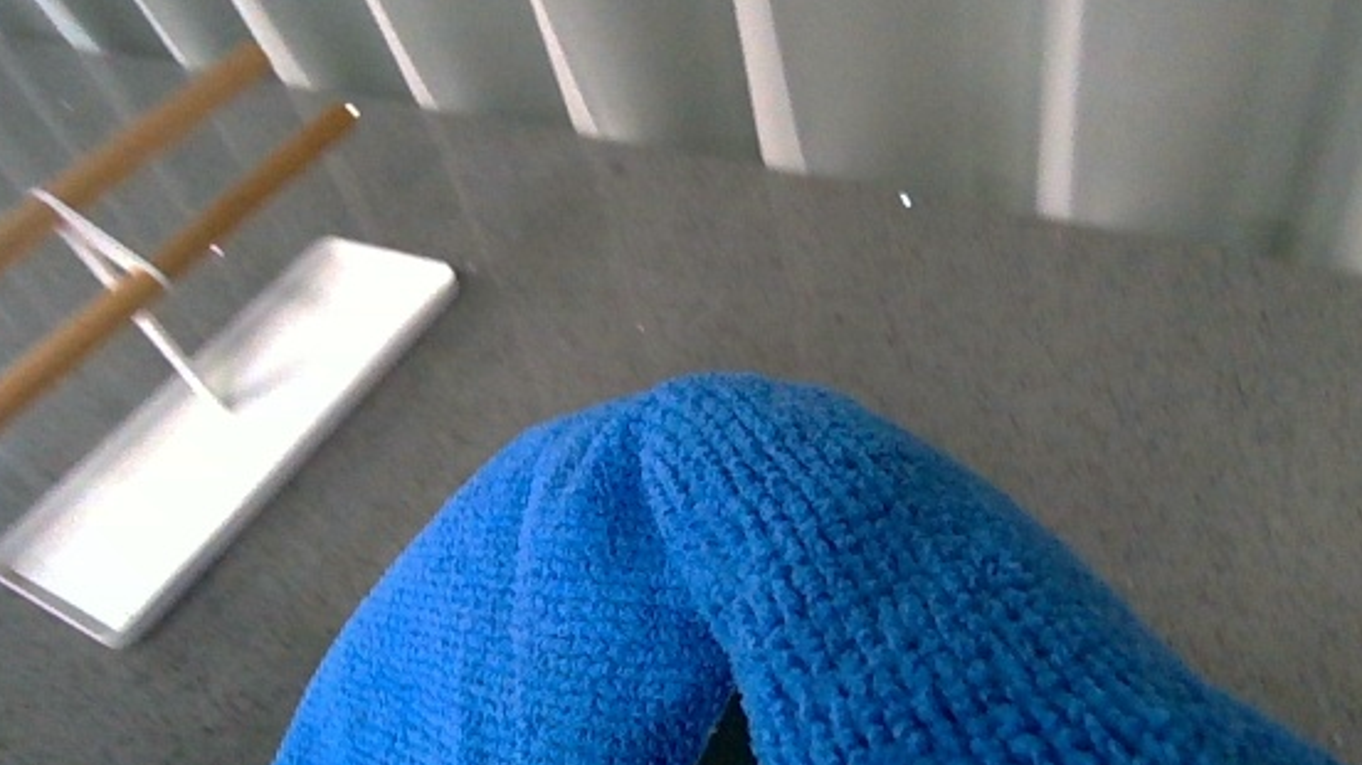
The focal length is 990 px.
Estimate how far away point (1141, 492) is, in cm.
37.1
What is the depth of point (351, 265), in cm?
57.7
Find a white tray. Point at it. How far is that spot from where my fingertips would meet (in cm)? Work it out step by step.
Where the fingertips would meet: pixel (792, 640), depth: about 10.0 cm
White tray: pixel (136, 519), depth: about 46.9 cm
Forward = object depth - fingertip depth = 46.9 - 10.0 = 36.9 cm
Right of the fingertips: about -28.6 cm
Down from the fingertips: about 2.6 cm
Distance = sqrt(forward^2 + right^2 + down^2) = sqrt(36.9^2 + (-28.6)^2 + 2.6^2) = 46.8 cm
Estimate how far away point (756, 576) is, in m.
0.075
